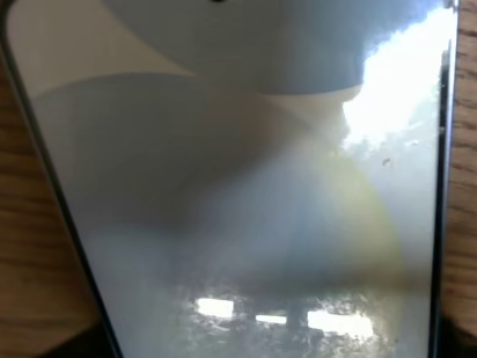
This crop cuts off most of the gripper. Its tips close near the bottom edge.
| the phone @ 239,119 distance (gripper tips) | 5.8 cm |
